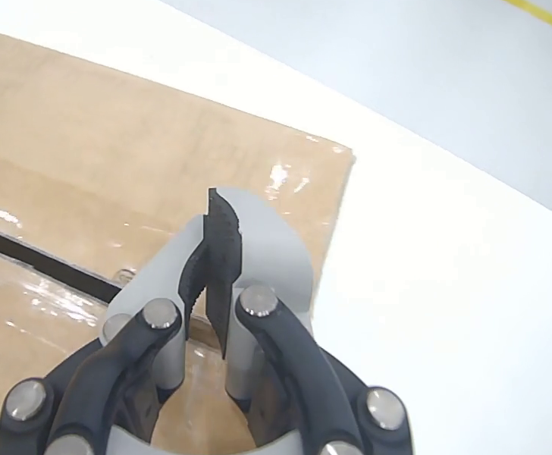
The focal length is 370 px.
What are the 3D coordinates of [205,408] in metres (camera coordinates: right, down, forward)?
(-0.028, 0.071, 0.140)

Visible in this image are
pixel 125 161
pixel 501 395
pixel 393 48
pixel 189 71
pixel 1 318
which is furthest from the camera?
pixel 393 48

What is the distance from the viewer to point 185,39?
0.45 meters

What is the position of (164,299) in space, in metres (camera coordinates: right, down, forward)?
(-0.027, 0.018, 0.084)

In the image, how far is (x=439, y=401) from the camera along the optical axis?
1.070ft

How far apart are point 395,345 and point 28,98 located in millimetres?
337

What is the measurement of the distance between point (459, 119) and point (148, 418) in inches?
59.82

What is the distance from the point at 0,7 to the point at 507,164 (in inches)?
57.78

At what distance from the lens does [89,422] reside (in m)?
0.06

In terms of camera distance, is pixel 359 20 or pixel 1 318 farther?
pixel 359 20

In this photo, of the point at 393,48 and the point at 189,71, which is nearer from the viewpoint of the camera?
the point at 189,71

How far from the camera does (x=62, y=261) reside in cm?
14.5

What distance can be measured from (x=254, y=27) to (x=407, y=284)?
1320 mm

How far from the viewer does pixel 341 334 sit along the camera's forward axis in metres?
0.33

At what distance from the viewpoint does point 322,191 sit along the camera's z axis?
0.19 metres

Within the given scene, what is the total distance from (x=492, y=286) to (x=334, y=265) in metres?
0.16

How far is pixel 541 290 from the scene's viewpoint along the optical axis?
1.273 ft

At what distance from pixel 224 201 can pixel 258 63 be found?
1.285ft

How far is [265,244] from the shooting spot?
0.10 meters

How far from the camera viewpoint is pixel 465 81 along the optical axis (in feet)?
4.80

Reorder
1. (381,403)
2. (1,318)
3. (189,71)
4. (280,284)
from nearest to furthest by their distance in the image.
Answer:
(381,403) → (280,284) → (1,318) → (189,71)

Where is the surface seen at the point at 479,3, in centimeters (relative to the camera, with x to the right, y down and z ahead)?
(91.3, -100.3, 169.6)

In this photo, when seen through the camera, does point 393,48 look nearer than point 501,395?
No
